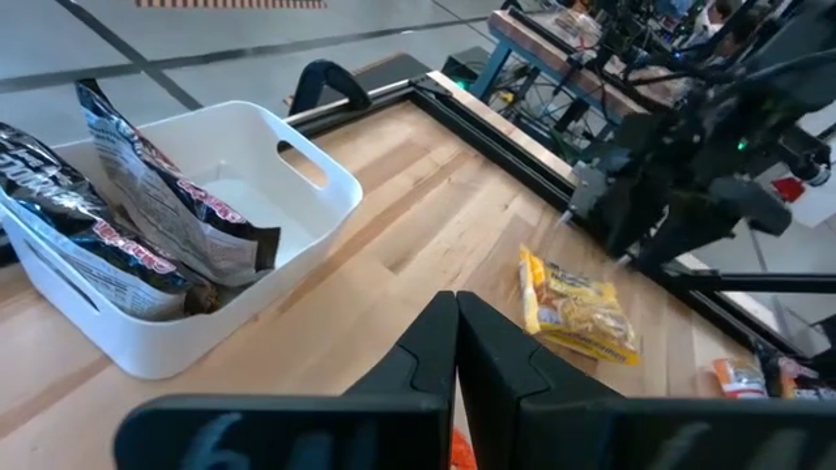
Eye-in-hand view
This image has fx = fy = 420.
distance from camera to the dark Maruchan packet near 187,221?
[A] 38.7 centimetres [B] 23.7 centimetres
B

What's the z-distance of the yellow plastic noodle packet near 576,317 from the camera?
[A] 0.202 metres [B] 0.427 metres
B

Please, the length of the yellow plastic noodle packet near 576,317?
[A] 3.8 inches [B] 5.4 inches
B

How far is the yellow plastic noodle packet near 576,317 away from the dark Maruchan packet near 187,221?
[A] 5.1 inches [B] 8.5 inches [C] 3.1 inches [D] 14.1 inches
D

